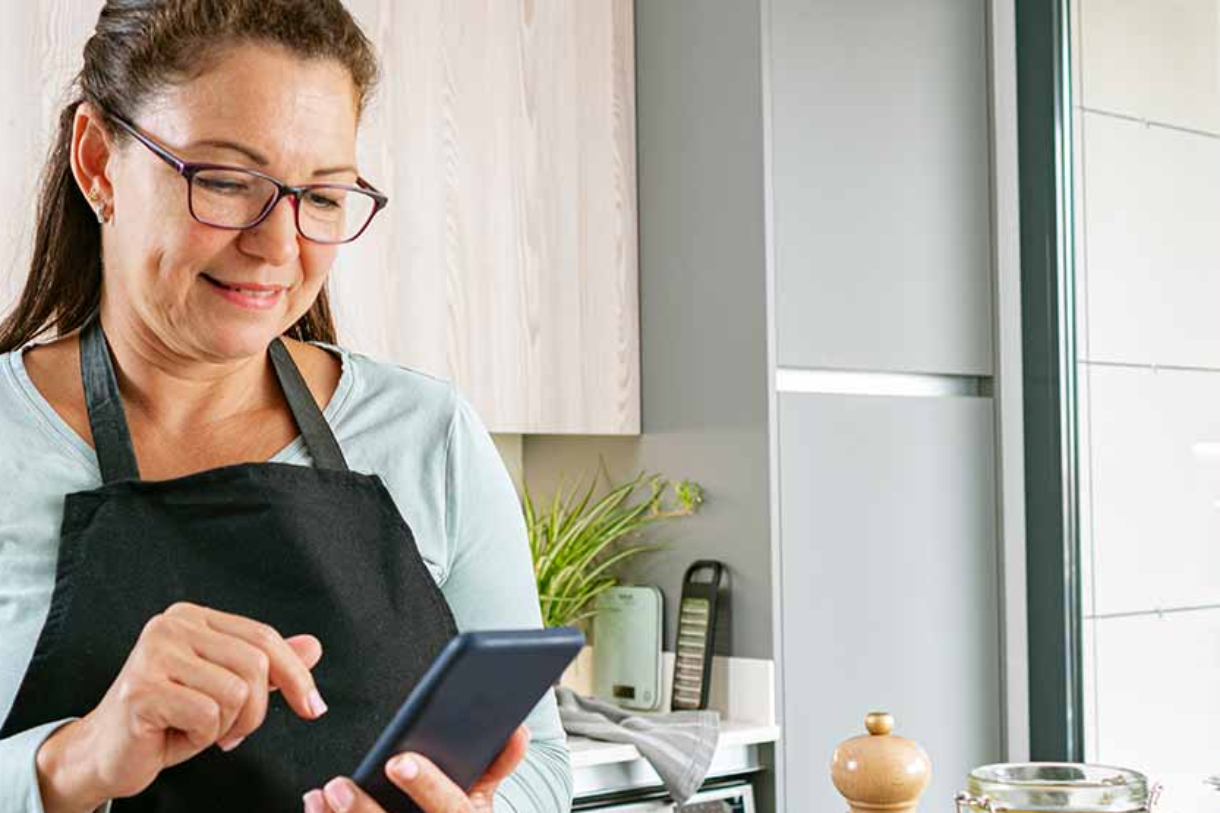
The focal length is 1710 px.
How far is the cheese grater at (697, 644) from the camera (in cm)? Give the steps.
Edge pixels: (711, 559), (692, 710)
Actual span ≈ 26.6 cm
Span in pixels = √((711 − 692)² + (710 − 559)²) = 152 px
Depth = focal length × actual span / span in pixels = 1710 × 26.6 / 152 = 299.2 cm
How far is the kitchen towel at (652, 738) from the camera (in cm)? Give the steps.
Edge pixels: (558, 707), (721, 734)
Actual span ≈ 26.2 cm
Span in pixels = √((721 − 558)² + (734 − 707)²) = 165 px
Depth = focal length × actual span / span in pixels = 1710 × 26.2 / 165 = 271.5 cm
